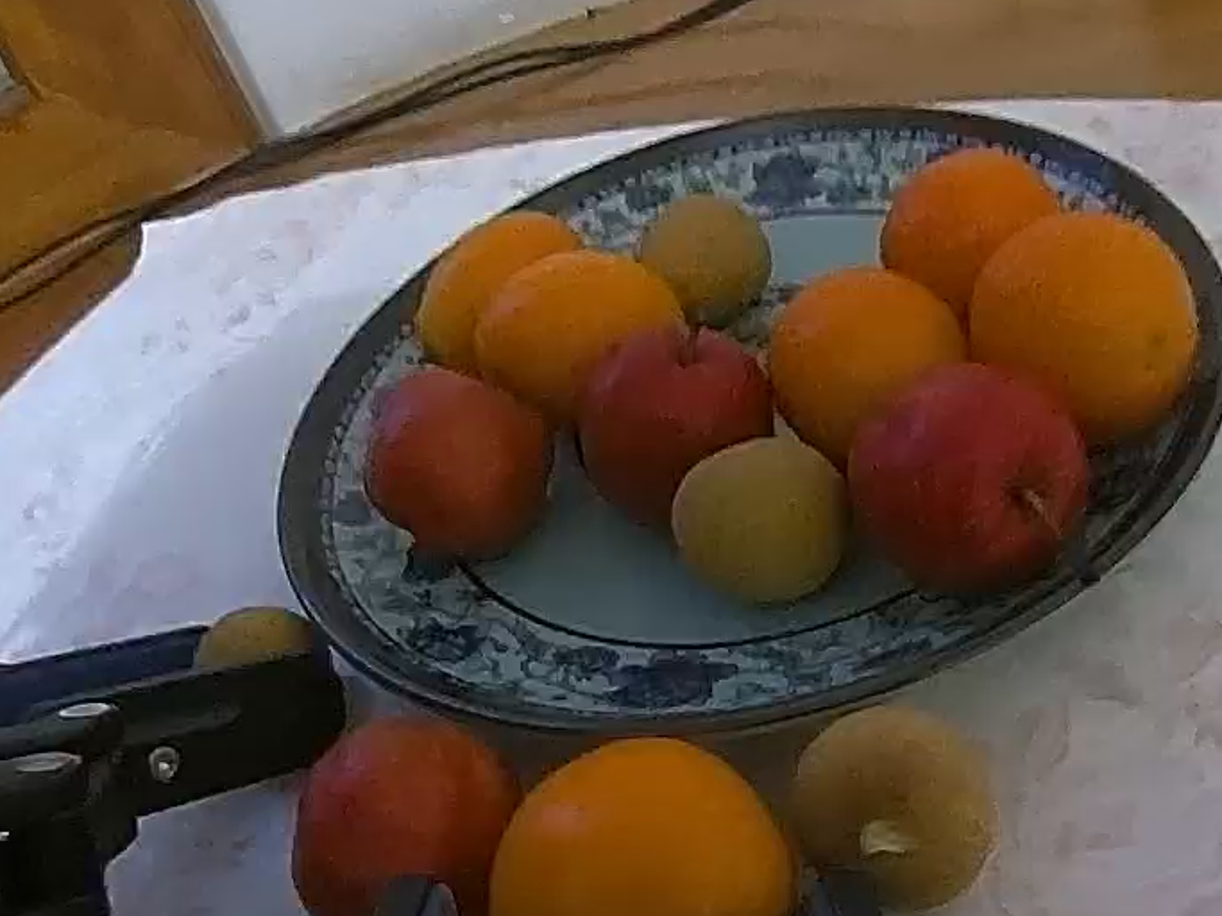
I need the width of the red apple seen at (x=453, y=473). (Unit: cm) Return JSON.
Answer:
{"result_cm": 3.1}
between the red fruit seen at (x=970, y=473) and the red apple seen at (x=453, y=473) which is further from camera
Return JSON.
Answer:
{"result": "red apple"}
Tell me the distance from the viewpoint to the blue-patterned plate. (Unit: cm) Return JSON.
Answer:
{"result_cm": 17.2}
